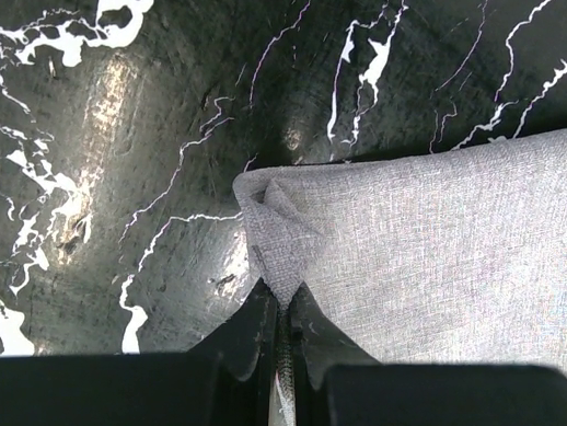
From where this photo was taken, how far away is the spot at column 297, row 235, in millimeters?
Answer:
About 144 mm from the camera.
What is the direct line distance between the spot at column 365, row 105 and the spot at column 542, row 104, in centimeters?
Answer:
It comes to 7.6 cm.
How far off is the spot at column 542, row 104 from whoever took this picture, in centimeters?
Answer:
17.6 cm or so.
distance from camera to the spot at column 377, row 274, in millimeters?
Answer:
197 mm or so.
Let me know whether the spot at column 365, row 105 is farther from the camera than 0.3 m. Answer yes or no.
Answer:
No
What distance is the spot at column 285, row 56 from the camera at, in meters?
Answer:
Maybe 0.159 m.
